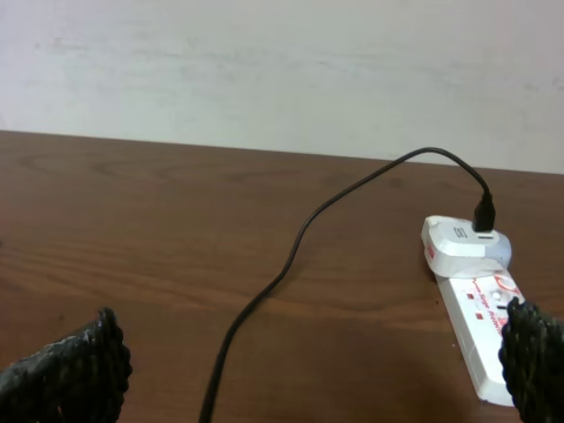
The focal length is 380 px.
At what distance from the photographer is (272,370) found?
0.28 m

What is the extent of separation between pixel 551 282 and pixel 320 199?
0.879 feet

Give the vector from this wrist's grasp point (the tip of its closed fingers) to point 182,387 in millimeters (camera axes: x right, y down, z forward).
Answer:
(-74, 86, 172)

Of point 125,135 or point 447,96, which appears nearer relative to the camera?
point 447,96

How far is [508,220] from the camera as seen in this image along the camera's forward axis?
17.74 inches

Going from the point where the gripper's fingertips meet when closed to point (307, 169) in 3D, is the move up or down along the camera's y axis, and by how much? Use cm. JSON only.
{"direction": "up", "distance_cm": 9.6}

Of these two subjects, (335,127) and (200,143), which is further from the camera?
(200,143)

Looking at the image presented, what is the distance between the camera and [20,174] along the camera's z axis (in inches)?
21.32

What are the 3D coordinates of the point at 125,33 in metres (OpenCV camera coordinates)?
(-0.225, -0.257, 0.561)

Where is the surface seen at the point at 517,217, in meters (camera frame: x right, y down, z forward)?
(0.293, 0.008, 0.453)

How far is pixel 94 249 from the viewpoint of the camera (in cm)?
39.8

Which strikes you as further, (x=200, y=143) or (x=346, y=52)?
(x=200, y=143)

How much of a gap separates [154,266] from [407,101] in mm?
420

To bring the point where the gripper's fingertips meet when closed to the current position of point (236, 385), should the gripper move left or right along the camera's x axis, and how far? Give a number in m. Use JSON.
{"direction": "left", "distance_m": 0.037}

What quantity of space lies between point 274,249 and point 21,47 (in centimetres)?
51.3

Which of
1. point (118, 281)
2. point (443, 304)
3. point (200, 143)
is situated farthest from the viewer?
point (200, 143)

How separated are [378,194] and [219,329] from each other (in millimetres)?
289

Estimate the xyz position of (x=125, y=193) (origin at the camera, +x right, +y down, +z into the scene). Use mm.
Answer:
(-199, -23, 499)

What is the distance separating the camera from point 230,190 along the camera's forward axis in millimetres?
505

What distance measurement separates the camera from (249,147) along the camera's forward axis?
62.9cm

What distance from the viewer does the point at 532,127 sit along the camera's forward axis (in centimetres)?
55.3

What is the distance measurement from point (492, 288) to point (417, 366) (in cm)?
9.5

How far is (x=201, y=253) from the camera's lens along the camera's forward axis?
15.52 inches

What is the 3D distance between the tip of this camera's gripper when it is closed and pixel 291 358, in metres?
0.20

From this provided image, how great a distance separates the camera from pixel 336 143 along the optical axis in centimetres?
60.6

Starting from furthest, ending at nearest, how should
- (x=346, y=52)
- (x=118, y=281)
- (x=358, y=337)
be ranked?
(x=346, y=52) → (x=118, y=281) → (x=358, y=337)

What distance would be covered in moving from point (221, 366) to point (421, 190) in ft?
1.17
